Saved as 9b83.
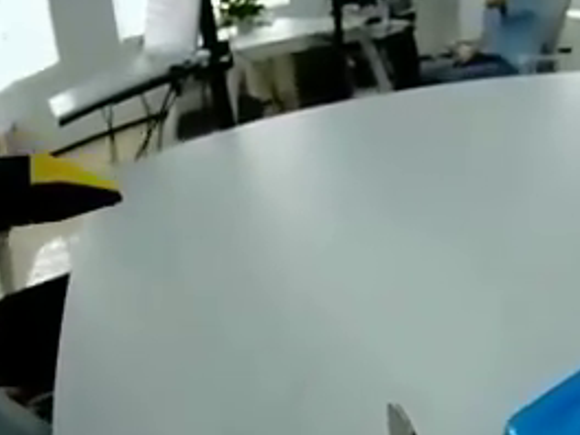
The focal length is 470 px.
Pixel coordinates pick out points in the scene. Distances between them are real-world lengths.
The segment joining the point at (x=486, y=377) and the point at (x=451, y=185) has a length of 0.24 m.
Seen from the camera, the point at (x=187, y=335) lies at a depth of 0.30 m.
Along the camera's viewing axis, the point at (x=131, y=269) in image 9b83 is 0.40 m out.
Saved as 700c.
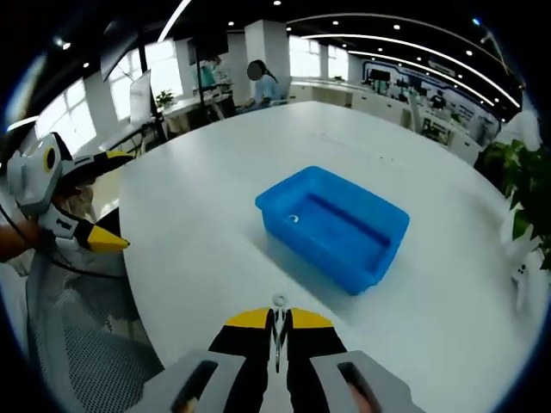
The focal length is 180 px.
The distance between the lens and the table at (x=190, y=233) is 0.25 m.
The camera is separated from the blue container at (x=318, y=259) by 0.19 m.
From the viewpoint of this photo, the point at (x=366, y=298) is 0.18 m away.
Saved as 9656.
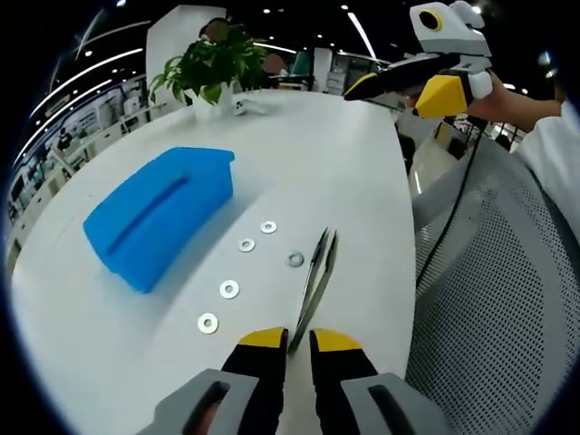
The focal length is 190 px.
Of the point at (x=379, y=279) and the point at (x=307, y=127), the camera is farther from the point at (x=307, y=127).
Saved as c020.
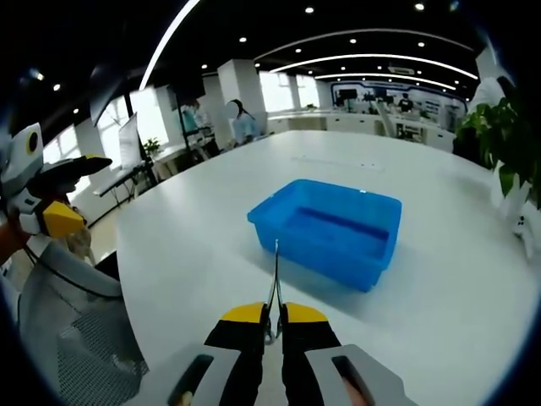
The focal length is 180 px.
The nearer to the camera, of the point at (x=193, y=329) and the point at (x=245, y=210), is the point at (x=193, y=329).
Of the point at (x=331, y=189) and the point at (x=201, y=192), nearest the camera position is the point at (x=331, y=189).
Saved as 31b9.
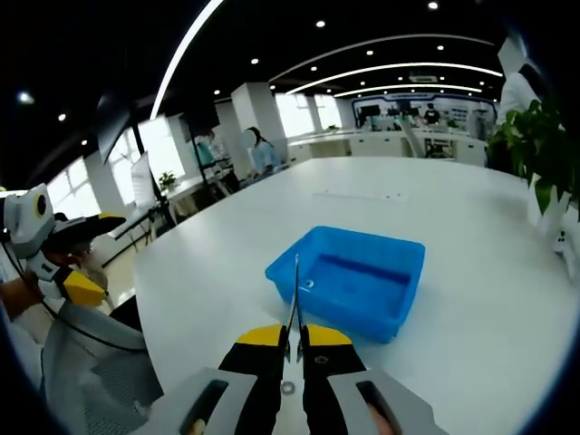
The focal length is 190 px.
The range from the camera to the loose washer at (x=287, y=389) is 0.14 m.
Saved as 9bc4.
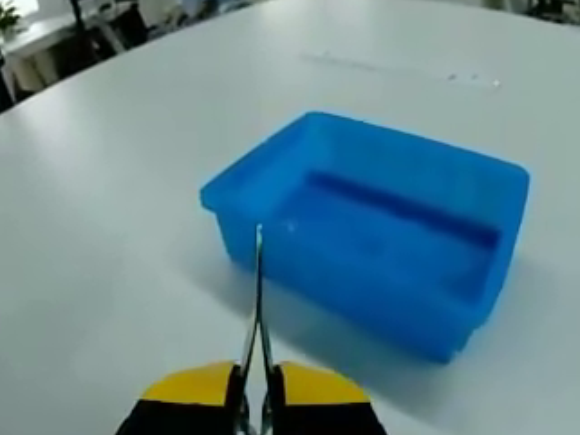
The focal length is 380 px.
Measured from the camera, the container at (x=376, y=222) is 0.26 m away.
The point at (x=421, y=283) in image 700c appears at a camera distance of 0.18 m.
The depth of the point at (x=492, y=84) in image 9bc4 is 0.42 m.
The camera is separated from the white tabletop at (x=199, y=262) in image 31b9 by 0.39 m.
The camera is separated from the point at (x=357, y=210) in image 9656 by 0.22 m.
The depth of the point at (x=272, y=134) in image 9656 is 0.38 m.
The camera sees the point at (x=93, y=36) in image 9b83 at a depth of 4.06 m.
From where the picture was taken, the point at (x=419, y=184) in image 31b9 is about 0.48 m away.
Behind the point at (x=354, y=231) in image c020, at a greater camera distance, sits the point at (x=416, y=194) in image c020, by 0.05 m.
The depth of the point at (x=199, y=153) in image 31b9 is 1.59 m.
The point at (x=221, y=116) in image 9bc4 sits 0.41 m from the camera.
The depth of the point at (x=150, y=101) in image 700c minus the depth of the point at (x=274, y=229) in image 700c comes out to 0.23 m.
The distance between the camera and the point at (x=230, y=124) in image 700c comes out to 0.65 m.
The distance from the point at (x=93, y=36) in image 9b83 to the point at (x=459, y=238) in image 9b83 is 4.65 m.
